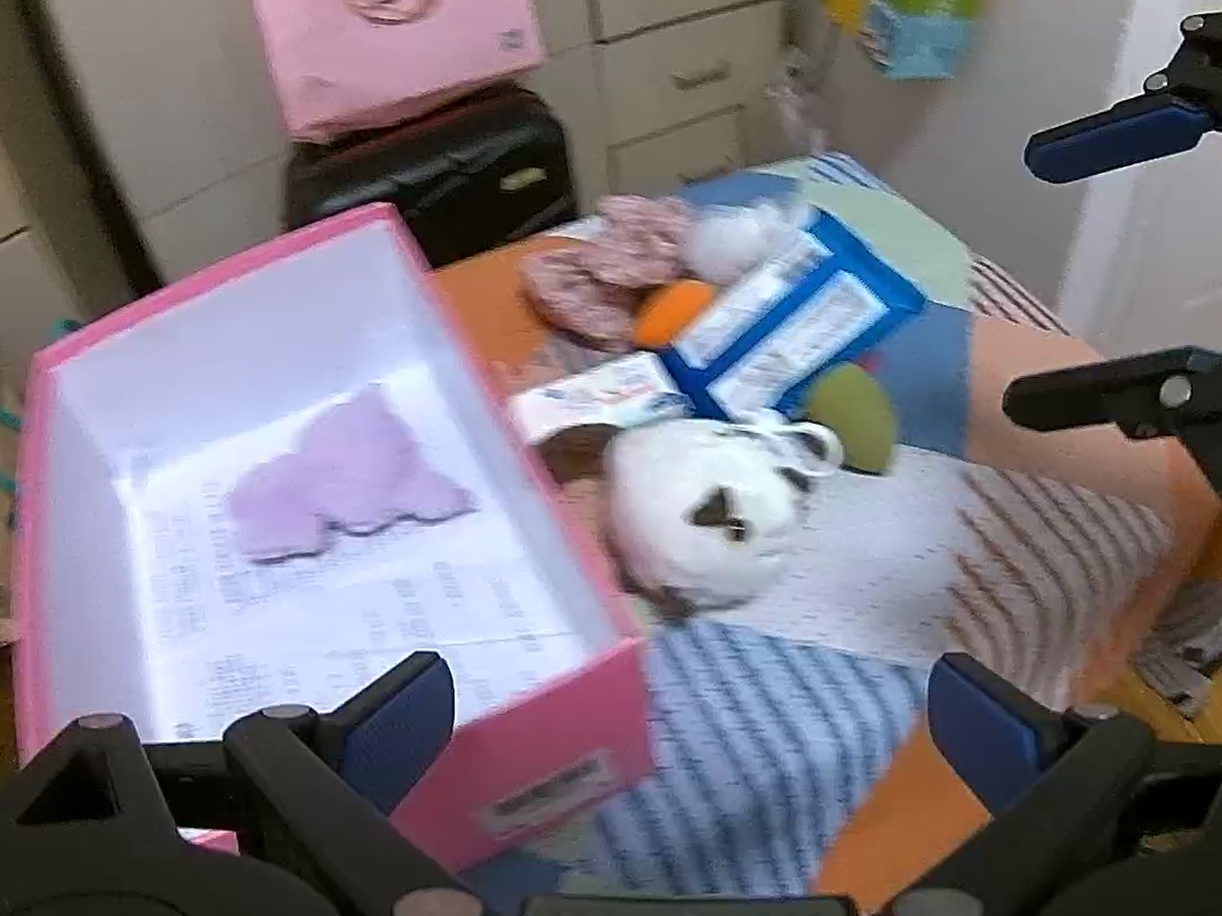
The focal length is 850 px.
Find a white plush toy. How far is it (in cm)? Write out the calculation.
Location: (707, 499)
Edge pixels: (608, 519), (804, 507)
Apparent size = sqrt((804 - 608)**2 + (519 - 507)**2) = 196 px
True size ~ 7.9 cm
Distance from the camera = focal length * true size / apparent size = 850 * 7.9 / 196 = 34.3 cm
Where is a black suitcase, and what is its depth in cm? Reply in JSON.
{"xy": [479, 175], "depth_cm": 93.6}
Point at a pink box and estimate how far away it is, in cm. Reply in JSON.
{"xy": [143, 618], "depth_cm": 36.0}
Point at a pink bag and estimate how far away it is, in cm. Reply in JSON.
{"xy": [390, 9], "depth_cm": 84.0}
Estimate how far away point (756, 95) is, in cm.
133.6
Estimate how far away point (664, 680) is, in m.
0.345
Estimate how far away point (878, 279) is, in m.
0.401
